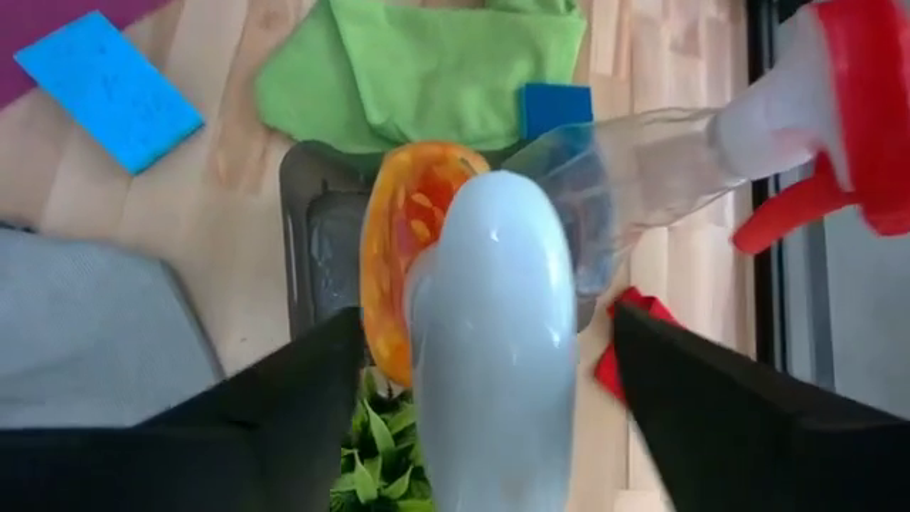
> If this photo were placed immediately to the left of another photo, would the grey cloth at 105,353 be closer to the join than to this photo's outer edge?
No.
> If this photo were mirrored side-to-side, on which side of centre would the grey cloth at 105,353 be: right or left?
Right.
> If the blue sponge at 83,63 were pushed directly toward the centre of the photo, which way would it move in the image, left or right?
Right.
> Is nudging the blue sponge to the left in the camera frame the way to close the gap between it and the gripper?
No.
